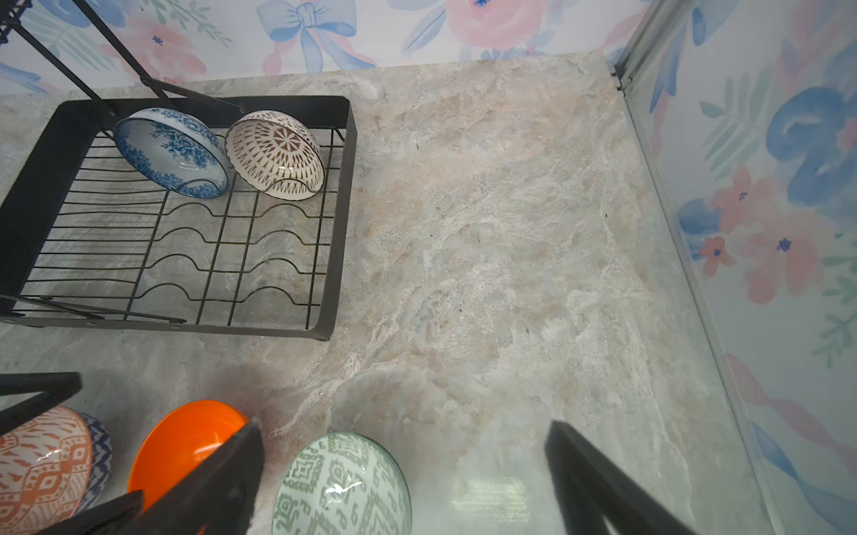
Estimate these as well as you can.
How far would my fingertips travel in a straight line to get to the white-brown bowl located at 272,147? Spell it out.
three hundred ninety-six millimetres

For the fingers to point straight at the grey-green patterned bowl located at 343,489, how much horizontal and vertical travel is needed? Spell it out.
left fifty-five millimetres and down two hundred nine millimetres

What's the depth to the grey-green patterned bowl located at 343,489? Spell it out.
two hundred seventy-seven millimetres

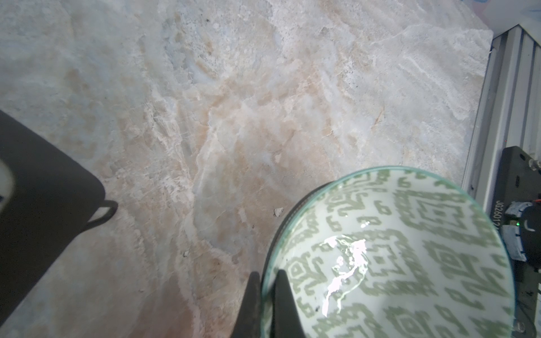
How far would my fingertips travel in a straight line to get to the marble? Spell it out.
one hundred twenty-seven millimetres

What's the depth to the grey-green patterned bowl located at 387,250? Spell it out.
one hundred twenty-six millimetres

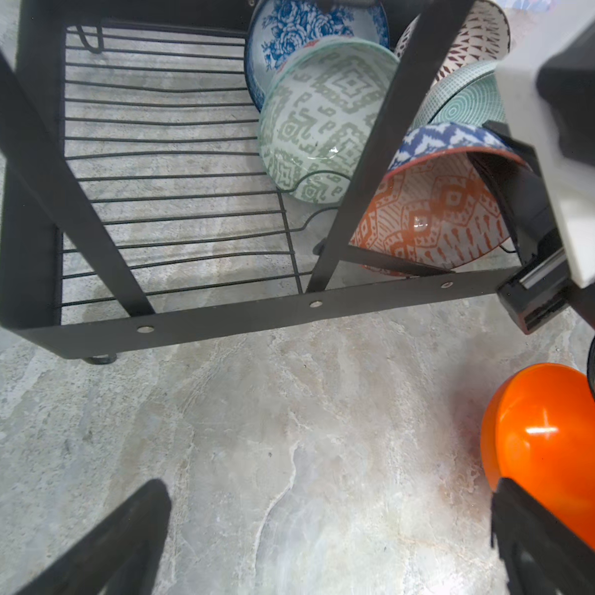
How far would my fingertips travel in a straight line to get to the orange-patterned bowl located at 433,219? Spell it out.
two hundred seven millimetres

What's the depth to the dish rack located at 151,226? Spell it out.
two hundred sixty millimetres

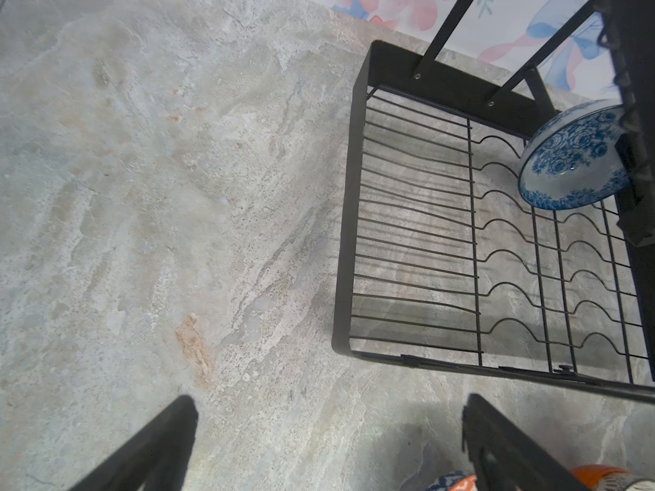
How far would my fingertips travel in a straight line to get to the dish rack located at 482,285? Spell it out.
two hundred eighty-eight millimetres

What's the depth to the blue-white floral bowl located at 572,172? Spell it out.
two hundred ninety-five millimetres

